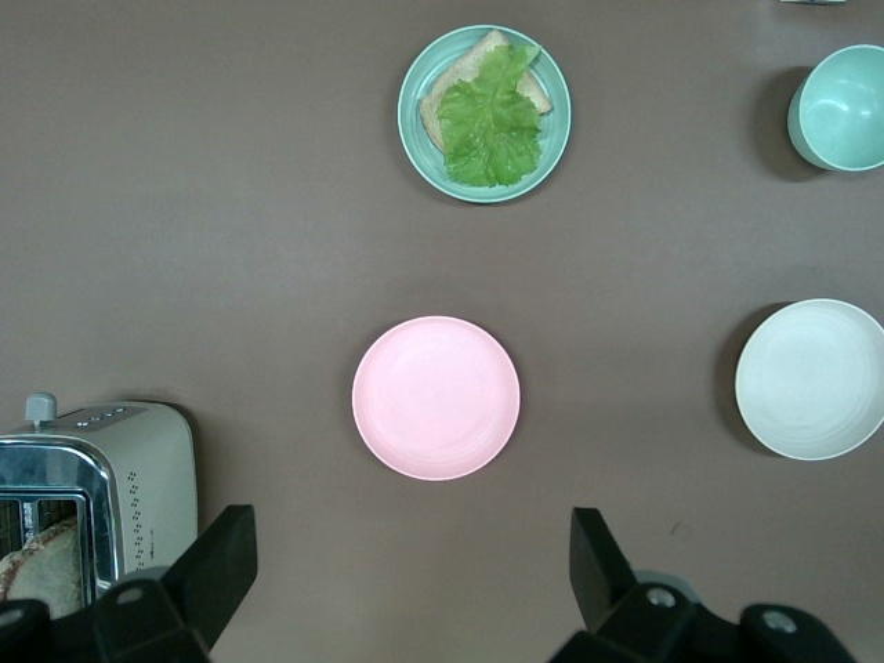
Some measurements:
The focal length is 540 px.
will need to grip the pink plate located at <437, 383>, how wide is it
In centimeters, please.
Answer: Around 19.9 cm.
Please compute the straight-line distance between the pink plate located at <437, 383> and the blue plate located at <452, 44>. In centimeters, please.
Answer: Around 39.4 cm.
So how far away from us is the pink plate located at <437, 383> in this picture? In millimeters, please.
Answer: Around 654 mm.
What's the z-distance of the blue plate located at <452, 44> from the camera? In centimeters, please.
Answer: Around 60.9 cm.
